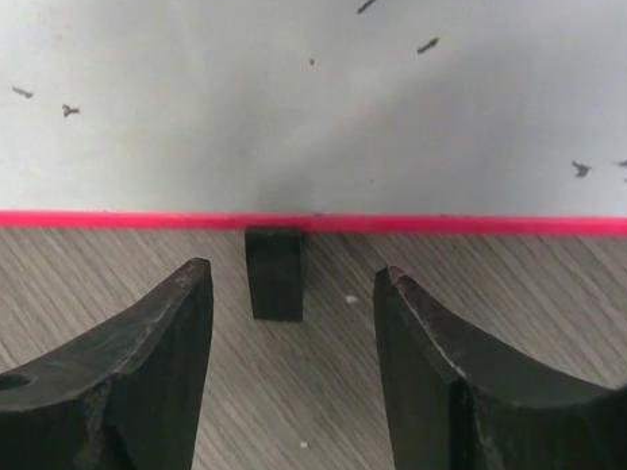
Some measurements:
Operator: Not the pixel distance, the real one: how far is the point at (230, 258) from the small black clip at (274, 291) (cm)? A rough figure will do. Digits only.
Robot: 3
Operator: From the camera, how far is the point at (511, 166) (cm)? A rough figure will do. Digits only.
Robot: 13
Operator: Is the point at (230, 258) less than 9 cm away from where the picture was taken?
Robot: No.
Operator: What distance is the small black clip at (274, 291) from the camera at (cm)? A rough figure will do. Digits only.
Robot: 15
